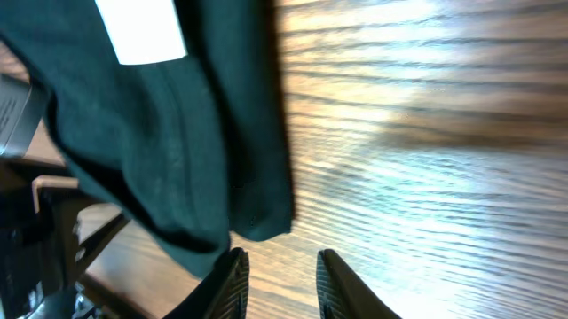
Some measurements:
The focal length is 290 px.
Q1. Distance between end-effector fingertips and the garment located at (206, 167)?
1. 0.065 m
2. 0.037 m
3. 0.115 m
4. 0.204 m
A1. 1

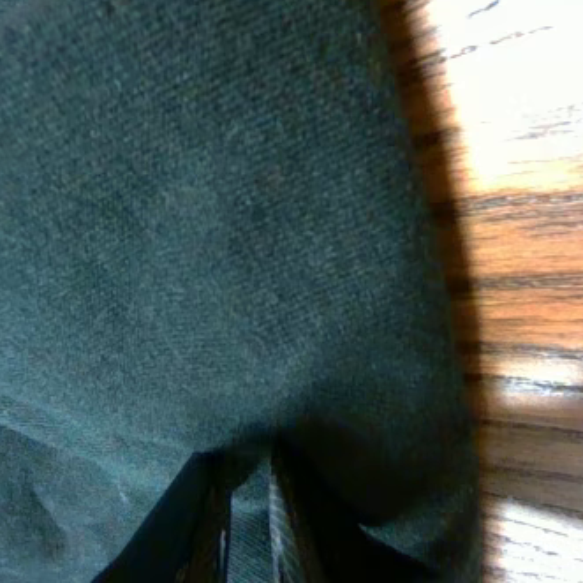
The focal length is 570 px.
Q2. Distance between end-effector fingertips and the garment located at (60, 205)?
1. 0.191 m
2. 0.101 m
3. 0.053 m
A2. 3

